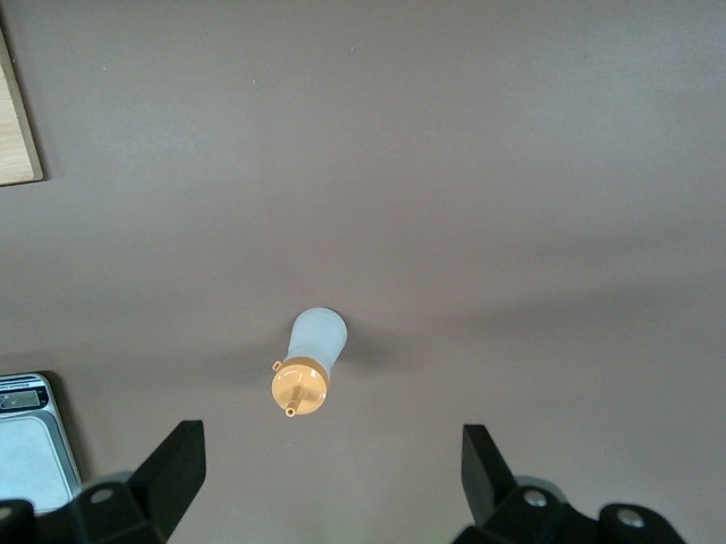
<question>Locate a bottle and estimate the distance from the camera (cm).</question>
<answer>(309, 365), 41.9 centimeters</answer>
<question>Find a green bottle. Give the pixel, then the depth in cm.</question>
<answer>The camera can't see the green bottle from here.</answer>
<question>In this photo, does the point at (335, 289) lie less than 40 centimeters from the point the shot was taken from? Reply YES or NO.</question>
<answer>NO.</answer>
